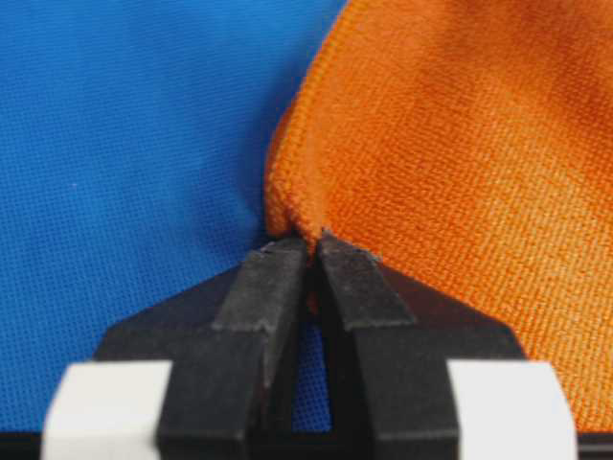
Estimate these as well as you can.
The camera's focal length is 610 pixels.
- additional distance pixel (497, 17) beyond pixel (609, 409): 0.100 m
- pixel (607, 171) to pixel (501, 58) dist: 0.045 m
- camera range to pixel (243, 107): 0.176 m
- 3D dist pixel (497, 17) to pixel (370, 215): 0.080 m
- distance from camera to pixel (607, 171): 0.169 m
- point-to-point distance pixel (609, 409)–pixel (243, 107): 0.123 m
